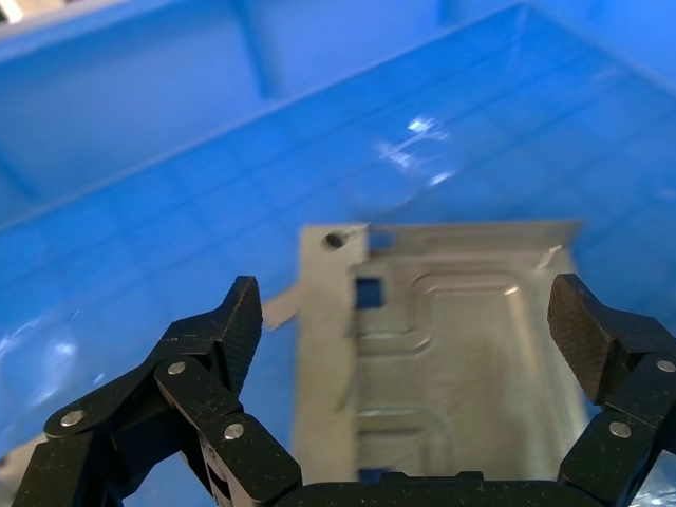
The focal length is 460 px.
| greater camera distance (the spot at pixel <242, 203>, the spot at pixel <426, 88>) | The spot at pixel <426, 88>. |
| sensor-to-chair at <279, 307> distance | Not in this picture. |
